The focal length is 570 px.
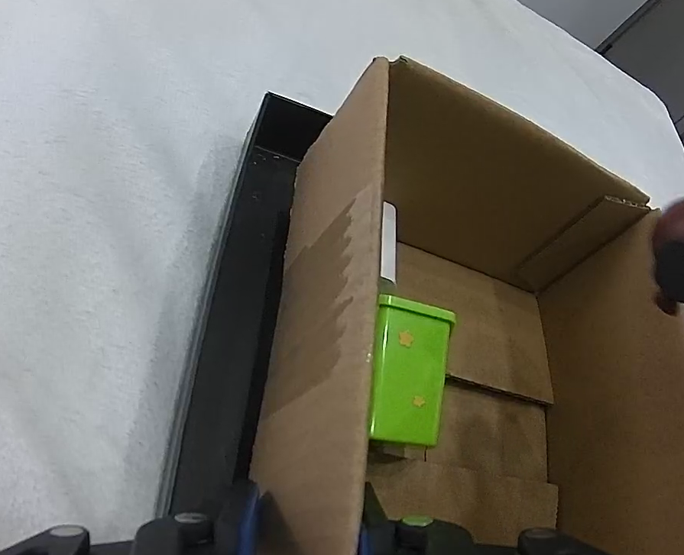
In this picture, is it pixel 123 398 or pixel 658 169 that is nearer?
pixel 123 398

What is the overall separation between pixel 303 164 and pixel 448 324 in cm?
10.0

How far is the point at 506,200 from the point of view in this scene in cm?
27.0

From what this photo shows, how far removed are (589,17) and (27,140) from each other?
1761 mm

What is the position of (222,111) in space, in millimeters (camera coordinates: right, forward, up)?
(-64, 303, 94)

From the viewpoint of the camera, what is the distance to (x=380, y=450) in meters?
0.217

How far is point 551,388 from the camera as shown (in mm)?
290

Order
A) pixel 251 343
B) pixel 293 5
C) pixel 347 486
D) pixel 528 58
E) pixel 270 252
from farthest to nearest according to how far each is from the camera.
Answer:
1. pixel 528 58
2. pixel 293 5
3. pixel 270 252
4. pixel 251 343
5. pixel 347 486

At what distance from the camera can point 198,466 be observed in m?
0.202

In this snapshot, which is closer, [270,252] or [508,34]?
[270,252]

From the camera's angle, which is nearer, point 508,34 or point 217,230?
point 217,230

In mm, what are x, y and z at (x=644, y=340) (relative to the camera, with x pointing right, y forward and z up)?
(144, 243, -25)

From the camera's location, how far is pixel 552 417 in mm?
283

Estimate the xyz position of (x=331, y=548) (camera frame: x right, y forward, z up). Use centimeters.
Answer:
(-0.2, 11.6, -6.0)

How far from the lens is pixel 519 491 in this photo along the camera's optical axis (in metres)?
0.251

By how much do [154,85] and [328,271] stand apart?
0.183 m

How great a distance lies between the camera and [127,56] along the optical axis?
0.293 meters

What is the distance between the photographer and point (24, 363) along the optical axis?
191 millimetres

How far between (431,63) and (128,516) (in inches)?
15.31

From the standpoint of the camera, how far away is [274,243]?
0.887 ft

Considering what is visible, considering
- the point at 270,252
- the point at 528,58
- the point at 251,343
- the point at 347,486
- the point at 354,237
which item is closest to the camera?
the point at 347,486

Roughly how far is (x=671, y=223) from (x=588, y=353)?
130 millimetres

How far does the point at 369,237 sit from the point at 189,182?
0.141 m
